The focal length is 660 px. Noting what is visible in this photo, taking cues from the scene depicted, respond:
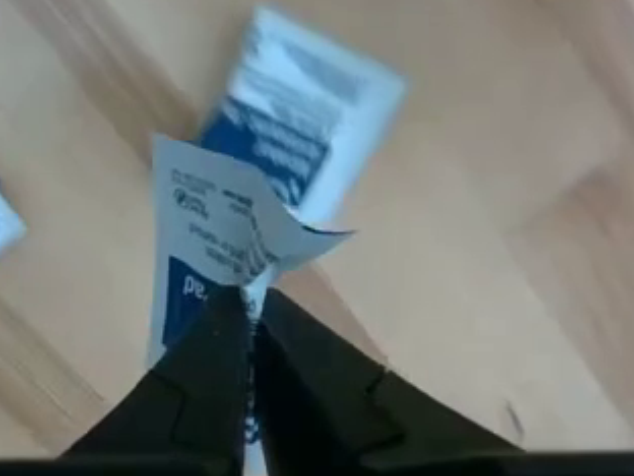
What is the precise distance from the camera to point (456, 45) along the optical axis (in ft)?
0.564

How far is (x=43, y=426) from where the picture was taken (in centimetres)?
18.9

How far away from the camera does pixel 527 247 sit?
0.194 metres

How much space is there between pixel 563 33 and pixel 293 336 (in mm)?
126

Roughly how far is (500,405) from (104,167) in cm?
13.4

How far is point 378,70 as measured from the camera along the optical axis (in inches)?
6.71

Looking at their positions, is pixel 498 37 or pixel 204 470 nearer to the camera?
pixel 204 470

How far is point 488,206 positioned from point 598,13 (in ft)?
0.177

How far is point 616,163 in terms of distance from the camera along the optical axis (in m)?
0.190

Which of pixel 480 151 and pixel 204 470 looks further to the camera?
pixel 480 151

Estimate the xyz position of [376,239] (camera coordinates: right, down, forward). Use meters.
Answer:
(0.015, 0.000, 0.186)

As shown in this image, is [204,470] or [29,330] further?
[29,330]

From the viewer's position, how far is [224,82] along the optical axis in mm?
165

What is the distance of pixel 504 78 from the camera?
0.580ft

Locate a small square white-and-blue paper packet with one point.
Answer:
(232, 234)

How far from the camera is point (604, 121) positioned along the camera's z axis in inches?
7.29

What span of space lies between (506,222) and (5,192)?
135 millimetres

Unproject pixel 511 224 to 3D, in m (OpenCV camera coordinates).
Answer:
(0.051, -0.004, 0.191)
